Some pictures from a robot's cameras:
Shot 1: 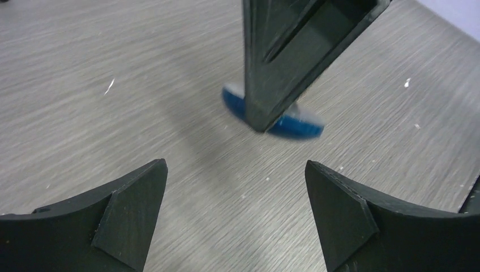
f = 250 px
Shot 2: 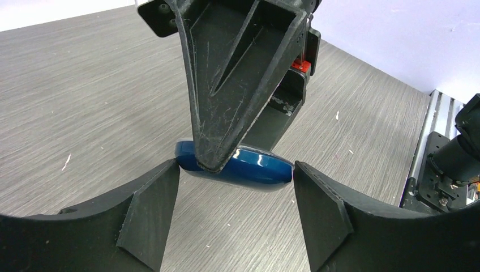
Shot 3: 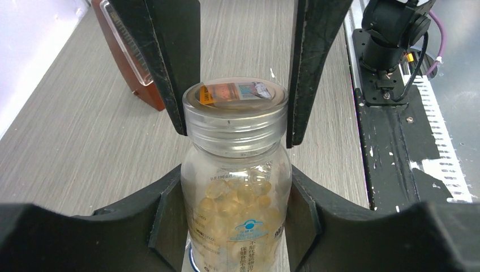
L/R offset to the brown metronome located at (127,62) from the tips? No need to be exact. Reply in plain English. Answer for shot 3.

It comes to 19 cm left.

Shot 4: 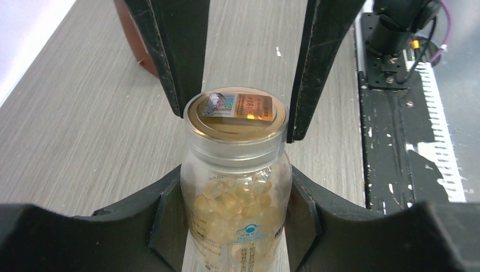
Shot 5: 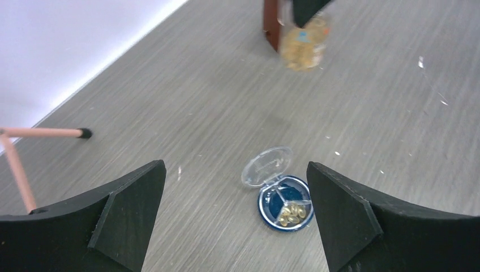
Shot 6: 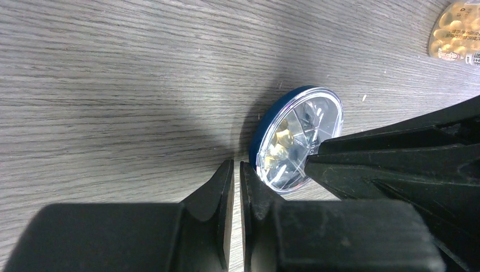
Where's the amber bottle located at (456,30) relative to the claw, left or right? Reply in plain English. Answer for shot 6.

My answer: right.

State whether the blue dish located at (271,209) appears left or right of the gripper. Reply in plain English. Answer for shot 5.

My answer: right.

